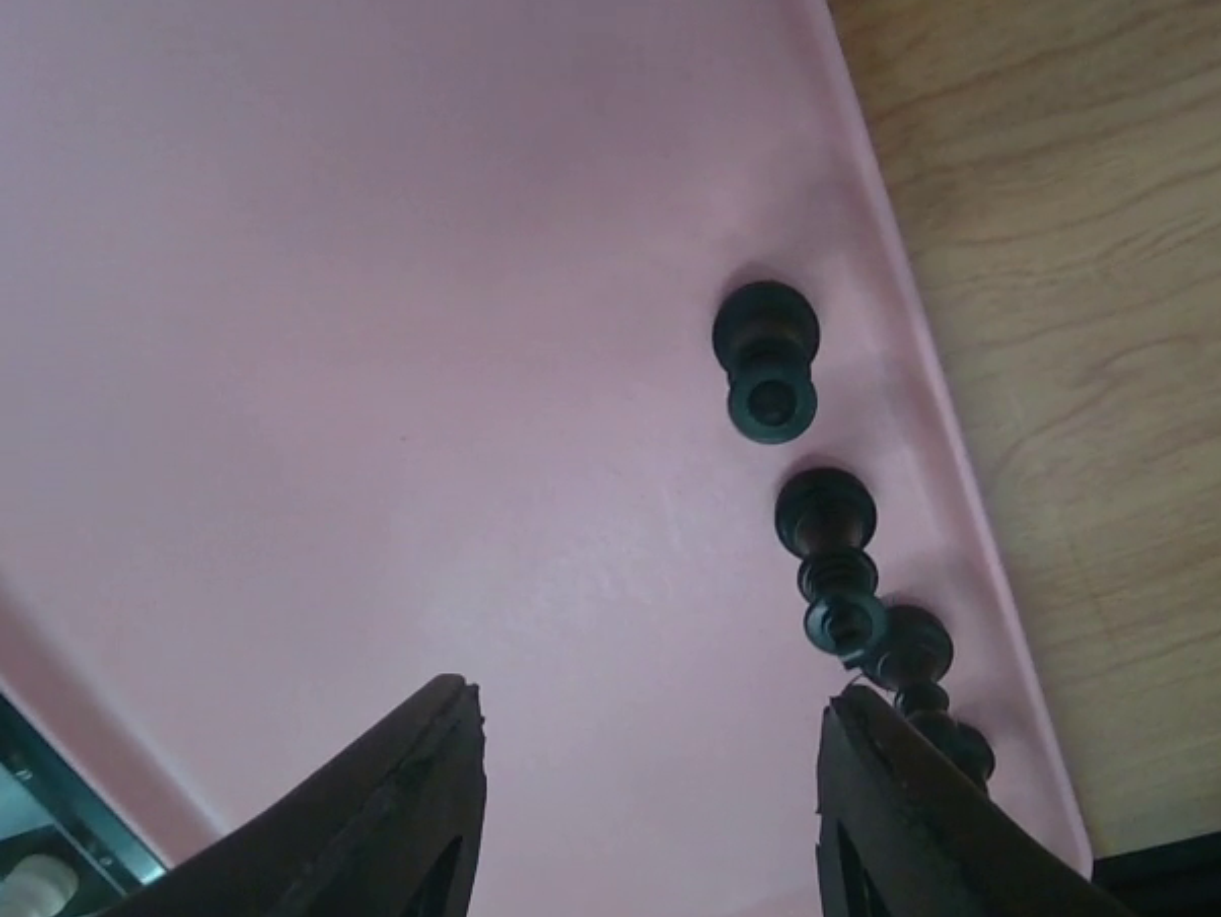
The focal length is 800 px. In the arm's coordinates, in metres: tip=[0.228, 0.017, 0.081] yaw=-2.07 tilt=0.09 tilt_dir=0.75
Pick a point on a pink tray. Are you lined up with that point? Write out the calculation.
Pink tray: pixel (376, 242)
Where the gripper would land: (693, 470)
Error right in the image: about -0.060 m
Error up in the image: about 0.045 m
Image right, in the arm's axes = (cos(yaw), sin(yaw)) = (cos(-2.07), sin(-2.07)) = (-0.479, -0.878)
Image up, in the arm's axes = (-sin(yaw), cos(yaw)) = (0.878, -0.479)
Move = error right * image right + error up * image up = -0.060 * (-0.479, -0.878) + 0.045 * (0.878, -0.479) = (0.068, 0.031) m
Goal = tip + move = (0.228, 0.017) + (0.068, 0.031) = (0.296, 0.048) m
Distance to move = sqrt(0.068^2 + 0.031^2) = 0.075 m
Lined up (within 0.02 m)? 0.075 >= 0.02, so no
